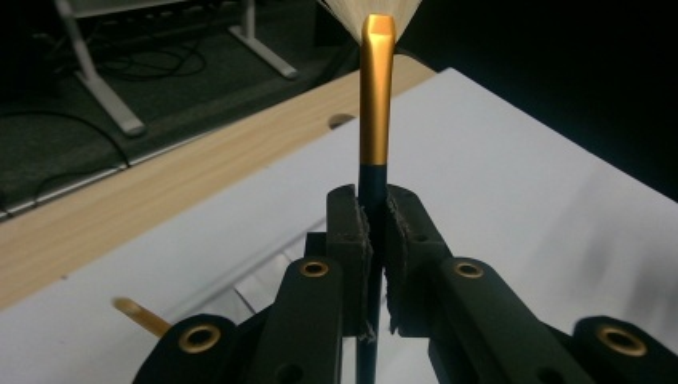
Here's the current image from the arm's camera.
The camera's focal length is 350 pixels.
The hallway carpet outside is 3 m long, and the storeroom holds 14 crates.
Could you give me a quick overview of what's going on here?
A black gripper is holding a brush upright, with its pale bristles at the top, above a light wood table partly covered by a white surface. A gold-coloured stick end pokes out at the lower left. Behind the table are a dark floor, some cables and pale metal legs.
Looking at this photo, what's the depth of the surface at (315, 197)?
37 centimeters
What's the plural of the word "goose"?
Geese
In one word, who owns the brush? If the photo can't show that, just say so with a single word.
Unknown
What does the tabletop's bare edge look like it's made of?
Light-coloured wood
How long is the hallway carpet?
3 m
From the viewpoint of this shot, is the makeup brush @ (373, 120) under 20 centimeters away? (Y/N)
Y
